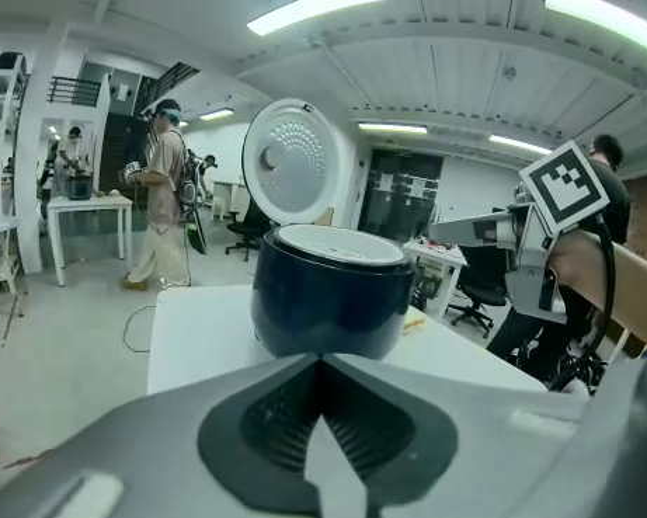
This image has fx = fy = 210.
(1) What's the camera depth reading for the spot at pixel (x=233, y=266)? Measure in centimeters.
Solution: Its depth is about 255 centimeters.
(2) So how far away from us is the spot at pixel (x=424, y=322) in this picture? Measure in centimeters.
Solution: Depth: 55 centimeters.
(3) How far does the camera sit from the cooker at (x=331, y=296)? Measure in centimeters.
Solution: 26 centimeters, roughly.
